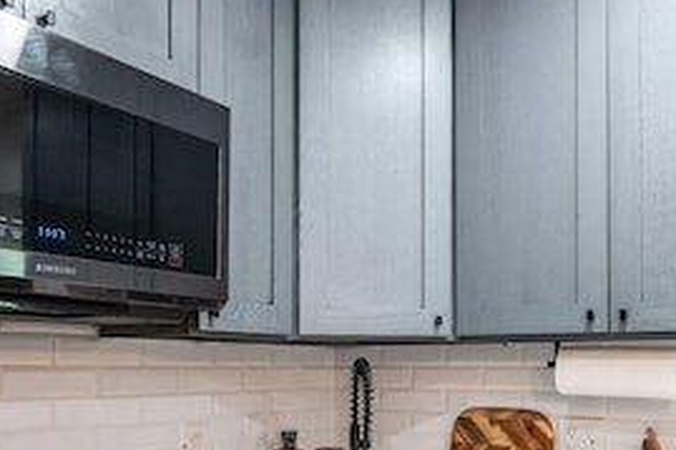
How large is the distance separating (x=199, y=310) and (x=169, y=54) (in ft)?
1.65

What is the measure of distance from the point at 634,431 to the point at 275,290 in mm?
1001

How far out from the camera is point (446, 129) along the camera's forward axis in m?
1.95

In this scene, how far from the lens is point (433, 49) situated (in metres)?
1.98

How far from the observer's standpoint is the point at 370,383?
2251 mm

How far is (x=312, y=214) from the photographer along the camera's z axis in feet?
6.00

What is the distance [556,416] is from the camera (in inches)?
77.9

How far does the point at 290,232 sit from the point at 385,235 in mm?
241

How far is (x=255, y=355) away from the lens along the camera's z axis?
2.10m

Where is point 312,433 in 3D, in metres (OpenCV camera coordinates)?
(-0.08, 0.66, 2.28)

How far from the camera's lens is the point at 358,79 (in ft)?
6.31

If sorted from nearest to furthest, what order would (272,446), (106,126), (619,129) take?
(106,126) < (619,129) < (272,446)

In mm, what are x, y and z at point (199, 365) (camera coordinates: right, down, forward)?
(-361, 378, 1942)

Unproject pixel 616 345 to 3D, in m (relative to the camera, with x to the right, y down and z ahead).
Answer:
(0.72, 0.32, 1.86)

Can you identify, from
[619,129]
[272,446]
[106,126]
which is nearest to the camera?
[106,126]

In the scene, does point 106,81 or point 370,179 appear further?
point 370,179

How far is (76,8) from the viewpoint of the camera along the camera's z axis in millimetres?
1373

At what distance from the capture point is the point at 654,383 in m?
1.74

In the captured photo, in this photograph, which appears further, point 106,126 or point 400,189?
point 400,189

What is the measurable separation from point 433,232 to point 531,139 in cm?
32

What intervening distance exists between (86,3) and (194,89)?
0.27m

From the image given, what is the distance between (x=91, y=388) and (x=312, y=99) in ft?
2.81

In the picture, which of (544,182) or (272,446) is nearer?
(544,182)
